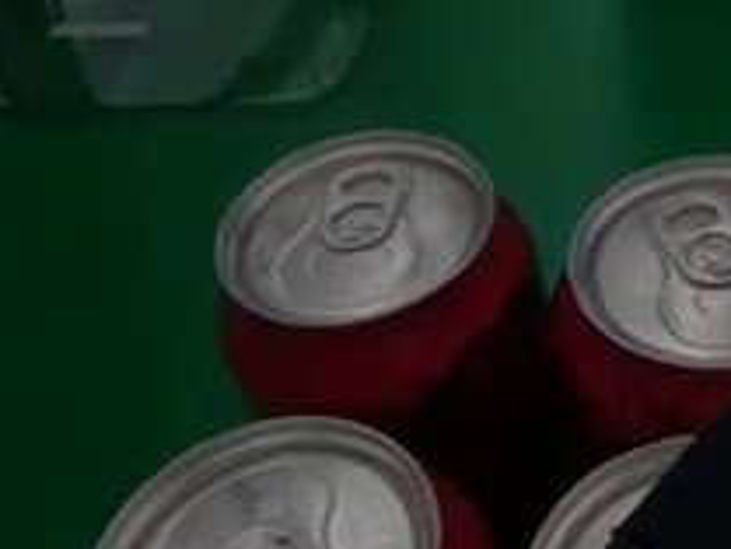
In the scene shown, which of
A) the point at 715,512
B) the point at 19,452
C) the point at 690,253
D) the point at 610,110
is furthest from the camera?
the point at 610,110

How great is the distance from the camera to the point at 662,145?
16.11 inches

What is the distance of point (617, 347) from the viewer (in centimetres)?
18.8

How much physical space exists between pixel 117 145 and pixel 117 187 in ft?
0.088

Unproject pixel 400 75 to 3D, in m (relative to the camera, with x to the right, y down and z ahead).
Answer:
(0.016, -0.082, 0.478)

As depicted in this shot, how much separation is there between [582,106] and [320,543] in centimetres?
29.4

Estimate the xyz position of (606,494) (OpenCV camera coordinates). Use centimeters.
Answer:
(3.6, 3.3, 16.9)

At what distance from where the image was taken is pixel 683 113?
16.53 inches

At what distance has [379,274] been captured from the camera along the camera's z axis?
21.6 cm

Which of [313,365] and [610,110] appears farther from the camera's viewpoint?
[610,110]

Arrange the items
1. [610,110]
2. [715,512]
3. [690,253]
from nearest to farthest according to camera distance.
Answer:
[715,512], [690,253], [610,110]

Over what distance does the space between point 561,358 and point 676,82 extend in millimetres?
262

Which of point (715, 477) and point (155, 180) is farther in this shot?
point (155, 180)

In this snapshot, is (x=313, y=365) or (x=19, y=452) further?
(x=19, y=452)

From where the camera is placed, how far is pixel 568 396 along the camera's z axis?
0.681 ft

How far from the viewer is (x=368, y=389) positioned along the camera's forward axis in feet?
0.694

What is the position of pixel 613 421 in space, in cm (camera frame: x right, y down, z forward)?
(4.2, 2.5, 19.2)

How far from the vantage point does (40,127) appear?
0.507m

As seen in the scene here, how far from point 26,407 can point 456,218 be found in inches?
8.45

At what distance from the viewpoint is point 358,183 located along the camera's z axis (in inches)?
9.27

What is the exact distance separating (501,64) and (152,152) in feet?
0.461

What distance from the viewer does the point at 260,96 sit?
489 millimetres

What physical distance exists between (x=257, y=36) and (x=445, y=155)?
30.8 centimetres
